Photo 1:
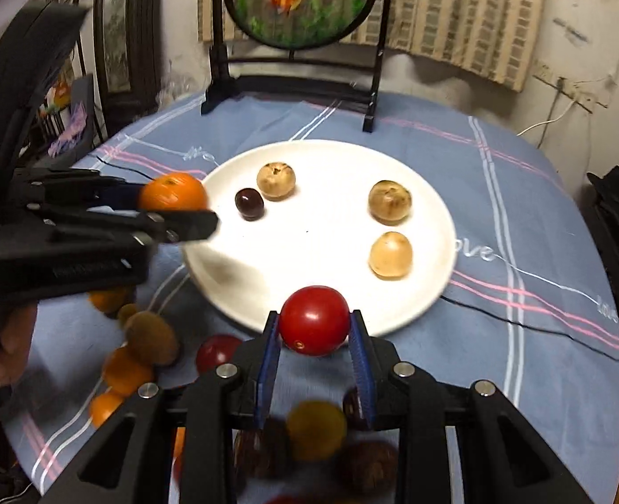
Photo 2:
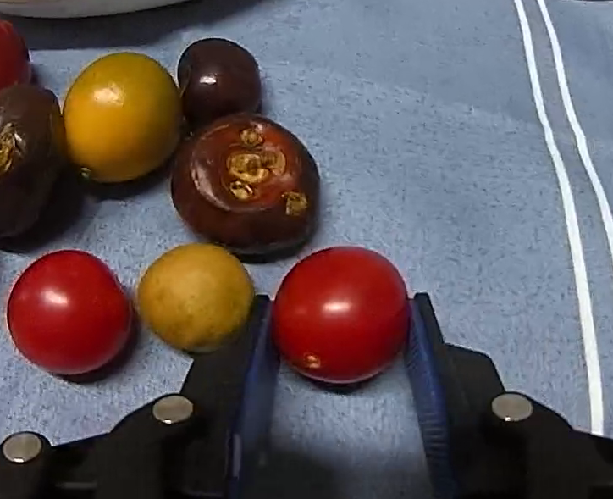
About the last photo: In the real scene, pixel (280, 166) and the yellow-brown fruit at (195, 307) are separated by 46 mm, point to point.
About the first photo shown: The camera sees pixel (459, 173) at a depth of 342 mm.
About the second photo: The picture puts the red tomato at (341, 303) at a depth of 108 mm.
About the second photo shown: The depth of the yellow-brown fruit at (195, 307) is 117 mm.
